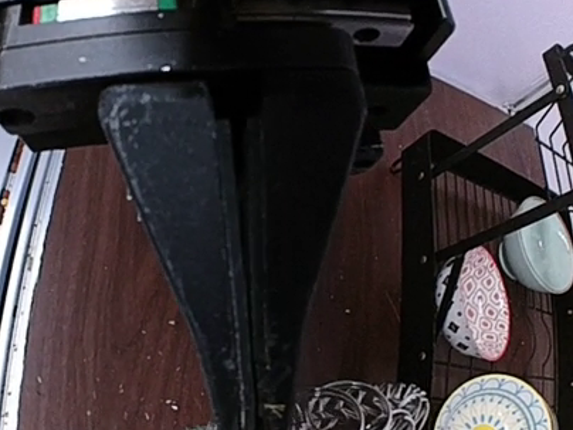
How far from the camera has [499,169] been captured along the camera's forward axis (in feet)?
1.835

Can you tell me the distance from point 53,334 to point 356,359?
0.906 ft

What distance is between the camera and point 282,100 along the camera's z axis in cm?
8.1

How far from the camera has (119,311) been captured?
0.366 meters

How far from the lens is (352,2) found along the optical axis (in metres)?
0.090

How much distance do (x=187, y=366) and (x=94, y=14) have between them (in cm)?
34.0

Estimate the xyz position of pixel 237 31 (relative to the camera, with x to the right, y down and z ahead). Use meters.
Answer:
(-0.008, -0.033, 0.082)

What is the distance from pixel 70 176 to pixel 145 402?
0.659 feet

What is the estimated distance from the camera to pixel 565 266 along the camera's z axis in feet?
1.736

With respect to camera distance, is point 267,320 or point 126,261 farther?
point 126,261

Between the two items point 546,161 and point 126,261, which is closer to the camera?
point 126,261

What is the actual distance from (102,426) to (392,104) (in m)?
0.325

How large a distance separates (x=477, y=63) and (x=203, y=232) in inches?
30.17

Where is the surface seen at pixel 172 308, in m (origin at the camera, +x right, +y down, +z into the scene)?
(-0.094, 0.077, 0.386)

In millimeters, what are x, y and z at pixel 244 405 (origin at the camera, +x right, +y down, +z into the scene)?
(-8, 36, 86)

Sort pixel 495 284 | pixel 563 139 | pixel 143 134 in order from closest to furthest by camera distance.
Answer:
pixel 143 134, pixel 495 284, pixel 563 139

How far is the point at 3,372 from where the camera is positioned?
30.7cm

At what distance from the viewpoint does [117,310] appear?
0.365 metres

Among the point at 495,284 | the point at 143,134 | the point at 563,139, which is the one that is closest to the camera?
the point at 143,134

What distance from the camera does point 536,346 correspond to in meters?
0.543

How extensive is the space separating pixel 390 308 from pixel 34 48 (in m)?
0.456

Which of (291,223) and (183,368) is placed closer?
(291,223)

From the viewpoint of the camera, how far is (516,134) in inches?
28.76
